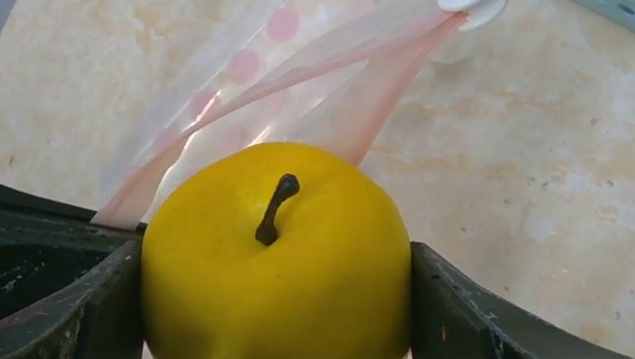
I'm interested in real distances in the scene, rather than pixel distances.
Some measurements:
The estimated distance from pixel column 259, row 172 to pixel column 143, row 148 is 11.3 inches.
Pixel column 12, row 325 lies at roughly 3.4 inches from the camera.
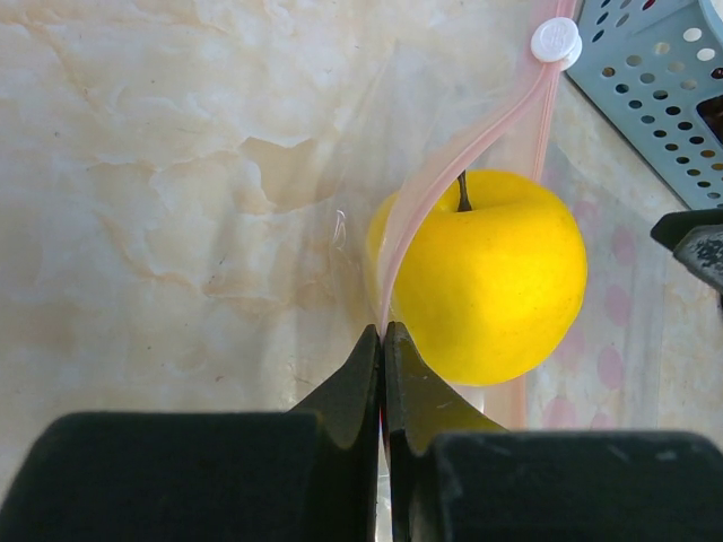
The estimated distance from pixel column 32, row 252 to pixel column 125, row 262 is 1.0 inches.
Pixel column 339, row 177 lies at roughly 8.1 inches from the camera.
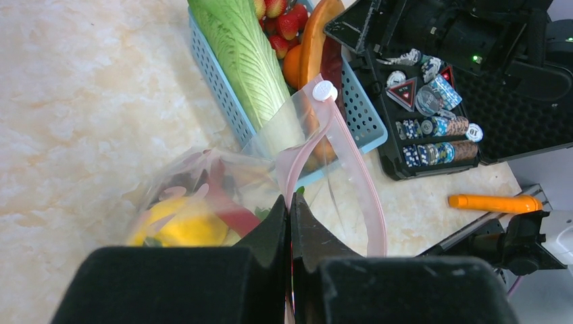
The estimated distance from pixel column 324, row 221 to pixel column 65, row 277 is 13.4 inches.
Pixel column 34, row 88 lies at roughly 14.5 inches from the camera.
